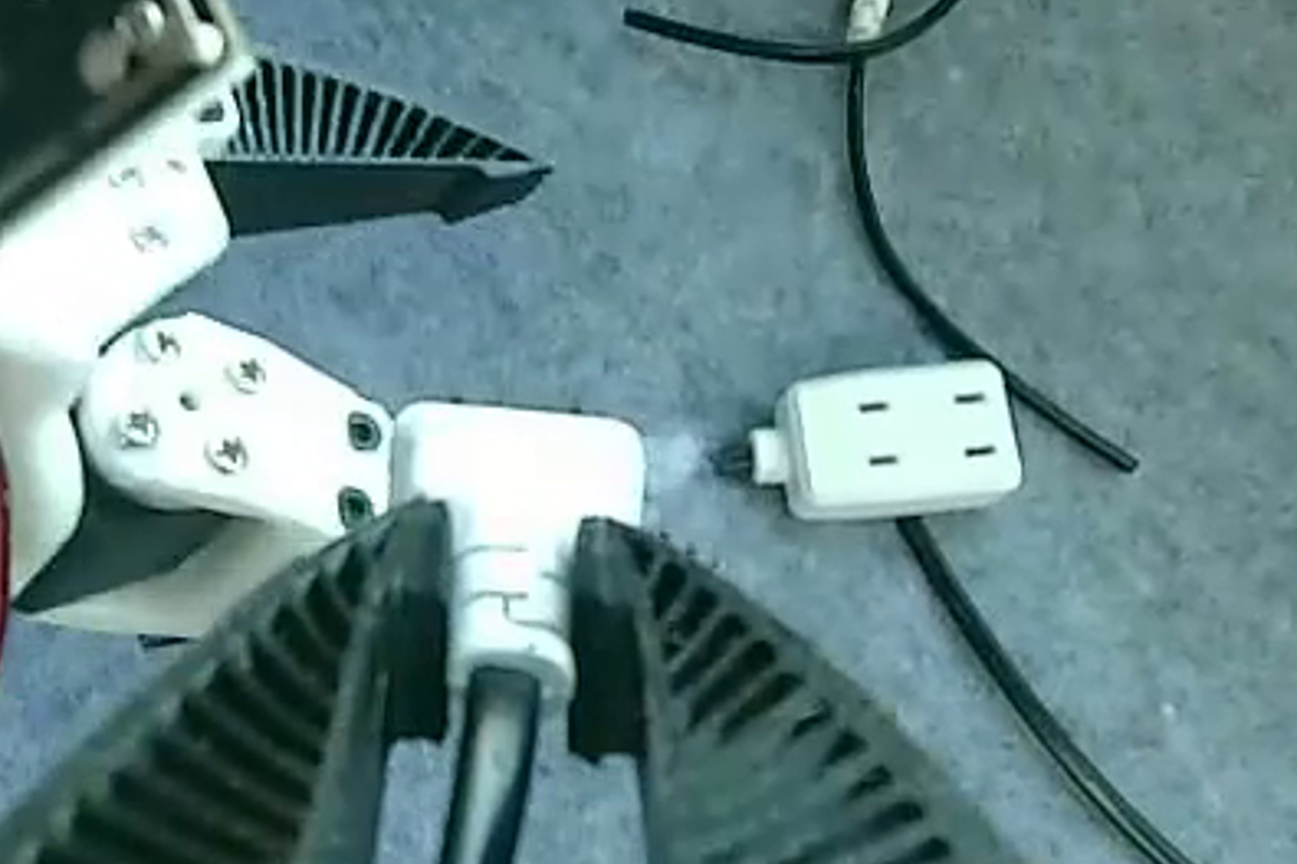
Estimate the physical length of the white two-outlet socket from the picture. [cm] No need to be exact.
6
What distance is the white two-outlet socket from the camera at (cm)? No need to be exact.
31
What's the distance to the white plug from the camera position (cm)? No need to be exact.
14
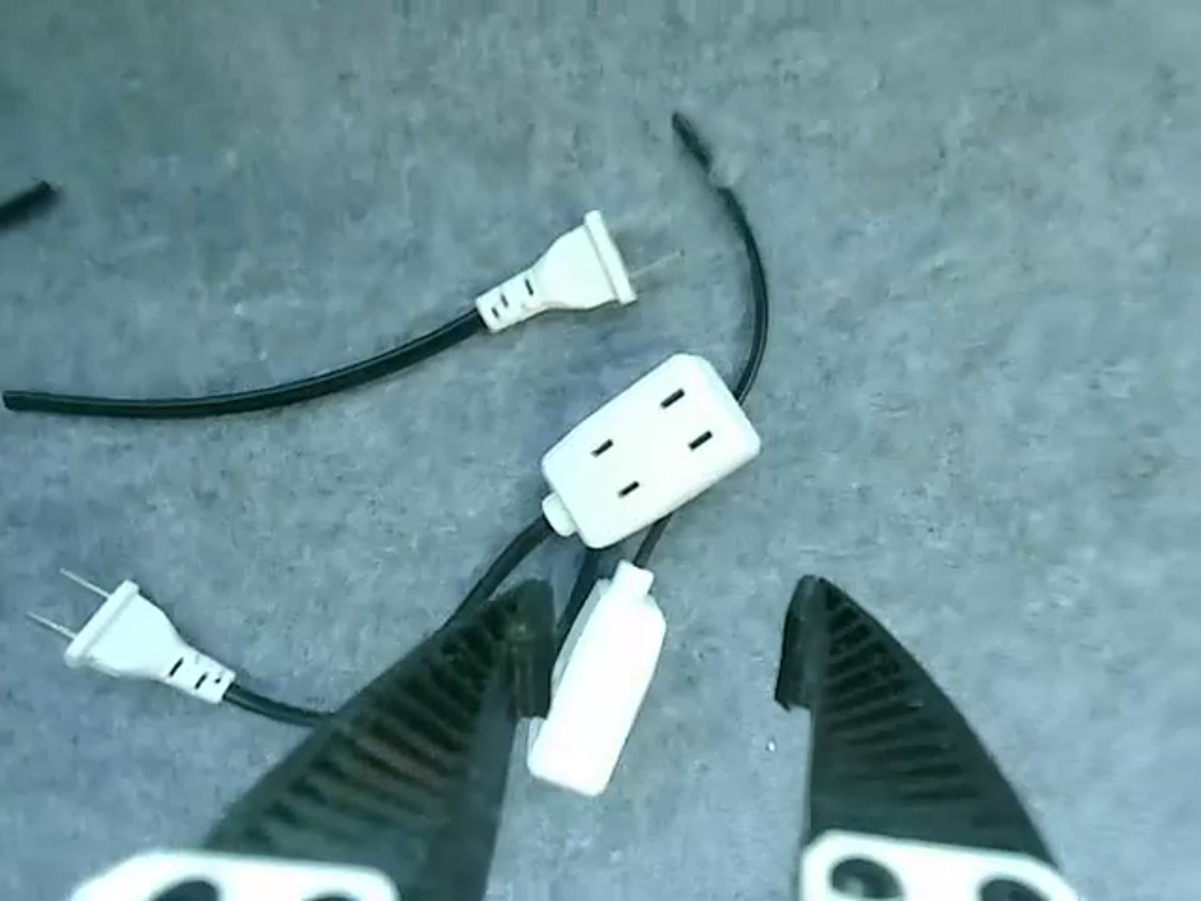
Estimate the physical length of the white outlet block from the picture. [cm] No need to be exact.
5
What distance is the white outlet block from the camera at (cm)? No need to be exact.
20
